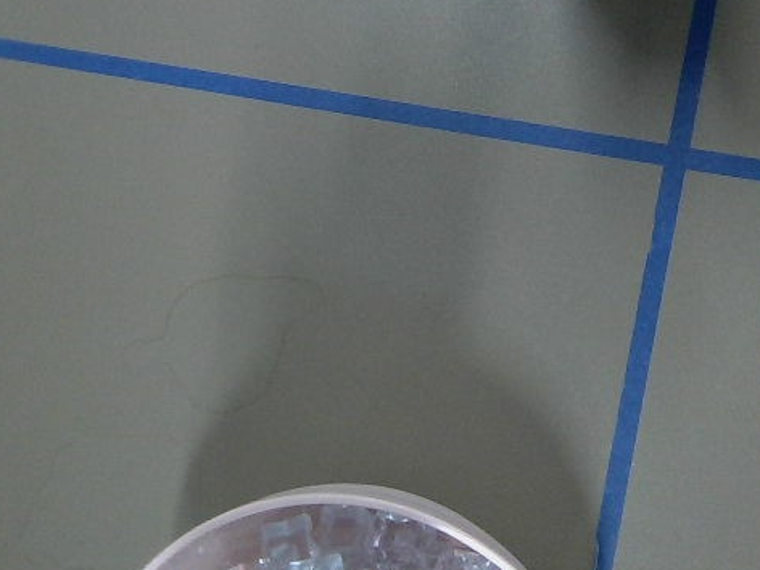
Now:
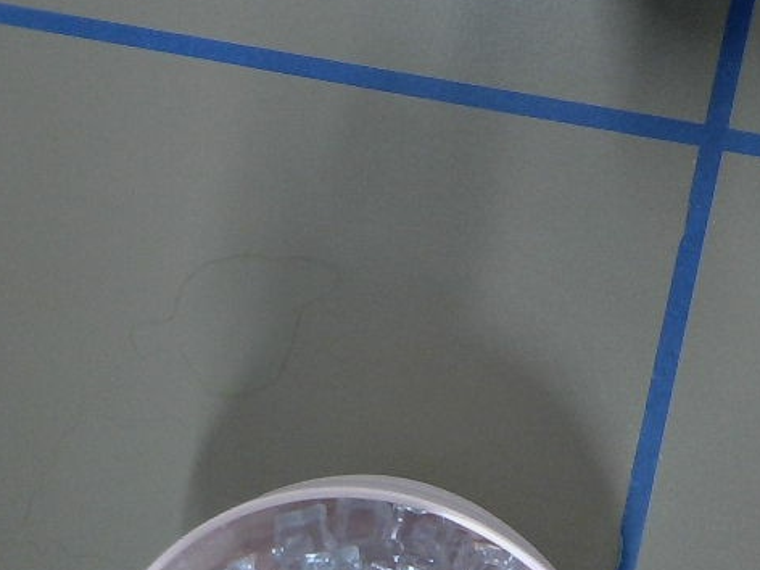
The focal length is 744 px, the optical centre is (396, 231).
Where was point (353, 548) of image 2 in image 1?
[336, 556]
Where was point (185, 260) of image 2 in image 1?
[175, 280]
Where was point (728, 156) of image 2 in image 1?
[691, 175]
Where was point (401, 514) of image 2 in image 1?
[383, 522]
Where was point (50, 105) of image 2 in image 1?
[45, 134]
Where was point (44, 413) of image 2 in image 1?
[39, 430]
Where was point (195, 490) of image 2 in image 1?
[185, 504]
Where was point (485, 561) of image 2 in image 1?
[464, 567]
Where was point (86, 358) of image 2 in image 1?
[79, 376]
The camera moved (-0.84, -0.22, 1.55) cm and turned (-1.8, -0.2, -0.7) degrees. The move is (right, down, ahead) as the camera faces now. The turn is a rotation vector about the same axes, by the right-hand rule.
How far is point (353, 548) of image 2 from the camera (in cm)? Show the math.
Match in image 1: (336, 556)
Lens distortion: small
Corrected for the turn = (336, 556) rotated by (1.8, 0.2, 0.7) degrees = (336, 528)
Disparity in y = 528 − 548 = -20 px
Pixels from centre = 528 − 231 = 297 px
Depth = (focal length × move down − pixels from centre × move ahead) / disparity = (744 × (-0.22) − 297 × 1.55) / (-20) = (-163.68 − 460.35) / (-20) = -624.03 / (-20) = 31.2 cm
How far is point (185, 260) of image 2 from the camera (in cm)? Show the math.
Match in image 1: (175, 280)
Lens distortion: small
Corrected for the turn = (175, 280) rotated by (1.8, 0.2, 0.7) degrees = (178, 254)
Disparity in x = 178 − 185 = -7 px, too small to triangulate
Depth ≈ 36.0 cm
